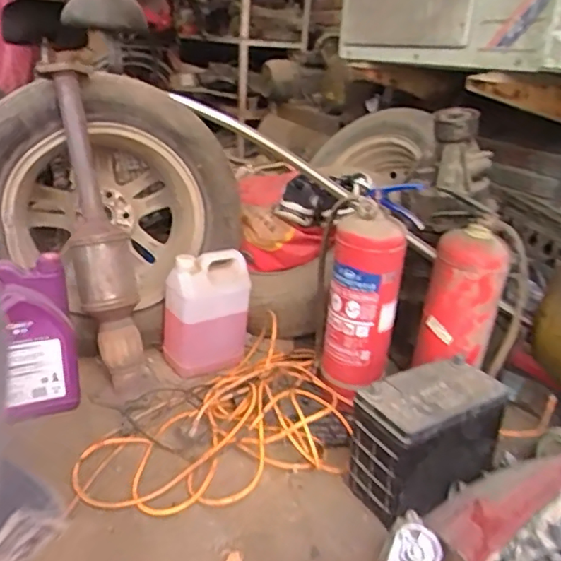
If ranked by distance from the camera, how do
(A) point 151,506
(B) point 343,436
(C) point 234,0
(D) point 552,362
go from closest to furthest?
1. (A) point 151,506
2. (D) point 552,362
3. (B) point 343,436
4. (C) point 234,0

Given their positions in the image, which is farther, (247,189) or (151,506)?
(247,189)

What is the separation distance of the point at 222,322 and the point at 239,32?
1.537m

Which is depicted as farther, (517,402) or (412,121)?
(412,121)

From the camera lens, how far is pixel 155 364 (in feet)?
4.015

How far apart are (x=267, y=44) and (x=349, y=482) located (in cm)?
200.0

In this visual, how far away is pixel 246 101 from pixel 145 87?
1.431 meters

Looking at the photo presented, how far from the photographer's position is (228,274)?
1.182 meters

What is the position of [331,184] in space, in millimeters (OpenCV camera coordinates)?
(108, -203, 1147)

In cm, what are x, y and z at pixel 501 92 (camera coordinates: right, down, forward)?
(50.8, -43.3, 125.2)

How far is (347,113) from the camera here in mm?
2086

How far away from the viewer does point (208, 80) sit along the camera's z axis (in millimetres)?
2649

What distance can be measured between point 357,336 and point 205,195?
0.467 metres

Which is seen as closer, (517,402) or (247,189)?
(517,402)

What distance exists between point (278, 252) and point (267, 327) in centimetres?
18.2

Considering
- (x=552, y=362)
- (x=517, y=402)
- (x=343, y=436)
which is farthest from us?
(x=517, y=402)

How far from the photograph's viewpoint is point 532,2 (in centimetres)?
122.7

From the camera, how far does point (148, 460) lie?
953 millimetres

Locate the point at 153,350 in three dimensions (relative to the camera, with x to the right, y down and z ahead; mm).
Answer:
(-290, 161, 1247)

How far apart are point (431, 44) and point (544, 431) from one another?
0.969 metres

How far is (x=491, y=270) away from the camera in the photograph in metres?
0.950

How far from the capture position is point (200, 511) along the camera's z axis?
2.781 ft

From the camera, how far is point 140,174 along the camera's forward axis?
4.267ft
